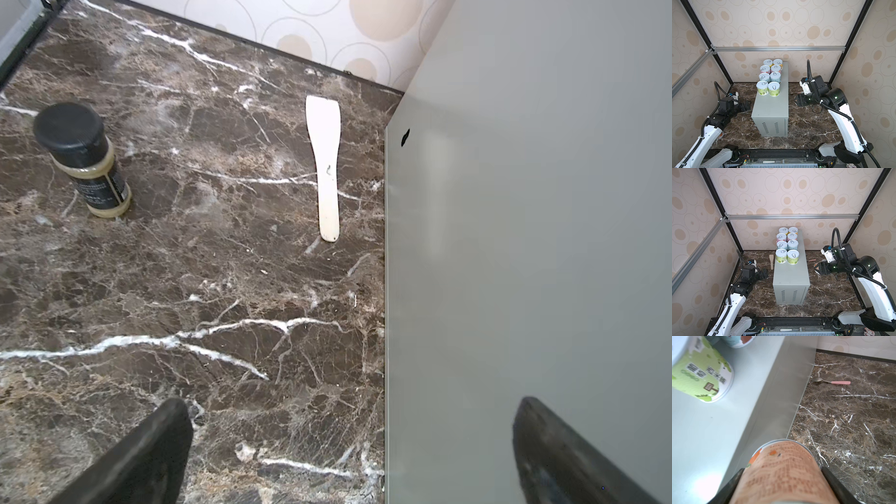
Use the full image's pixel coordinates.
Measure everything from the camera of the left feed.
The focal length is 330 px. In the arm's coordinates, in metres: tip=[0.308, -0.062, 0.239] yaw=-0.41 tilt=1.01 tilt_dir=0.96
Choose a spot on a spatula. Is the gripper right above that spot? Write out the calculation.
Spatula: at (325, 168)
Spot straight below the gripper: (265, 427)
Gap right in the image ≈ 0.043 m
Gap up in the image ≈ 0.275 m
Image right, in the arm's axes = (cos(yaw), sin(yaw)) = (cos(-0.41), sin(-0.41)) = (0.917, -0.399)
Image up, in the arm's axes = (-sin(yaw), cos(yaw)) = (0.399, 0.917)
Move = gap right · image right + gap up · image up = 0.043 · (0.917, -0.399) + 0.275 · (0.399, 0.917) = (0.149, 0.235) m
Target = tip + move = (0.308, -0.062) + (0.149, 0.235) = (0.457, 0.173) m
Length of the move = √(0.149² + 0.235²) = 0.278 m
Lined up (within 0.02 m)? 0.278 ≥ 0.02, so no
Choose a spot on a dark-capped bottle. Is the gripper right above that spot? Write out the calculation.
Dark-capped bottle: at (82, 159)
Spot straight below the gripper: (265, 427)
Gap right in the image ≈ -0.163 m
Gap up in the image ≈ 0.165 m
Image right, in the arm's axes = (cos(yaw), sin(yaw)) = (cos(-0.41), sin(-0.41)) = (0.917, -0.399)
Image up, in the arm's axes = (-sin(yaw), cos(yaw)) = (0.399, 0.917)
Move = gap right · image right + gap up · image up = -0.163 · (0.917, -0.399) + 0.165 · (0.399, 0.917) = (-0.084, 0.216) m
Target = tip + move = (0.308, -0.062) + (-0.084, 0.216) = (0.224, 0.154) m
Length of the move = √((-0.084)² + 0.216²) = 0.232 m
Lined up (within 0.02 m)? 0.232 ≥ 0.02, so no
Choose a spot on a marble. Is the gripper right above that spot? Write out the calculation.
Marble: at (141, 294)
Spot straight below the gripper: (265, 427)
Gap right in the image ≈ -0.124 m
Gap up in the image ≈ 0.101 m
Image right, in the arm's axes = (cos(yaw), sin(yaw)) = (cos(-0.41), sin(-0.41)) = (0.917, -0.399)
Image up, in the arm's axes = (-sin(yaw), cos(yaw)) = (0.399, 0.917)
Move = gap right · image right + gap up · image up = -0.124 · (0.917, -0.399) + 0.101 · (0.399, 0.917) = (-0.073, 0.142) m
Target = tip + move = (0.308, -0.062) + (-0.073, 0.142) = (0.235, 0.080) m
Length of the move = √((-0.073)² + 0.142²) = 0.160 m
Lined up (within 0.02 m)? 0.160 ≥ 0.02, so no
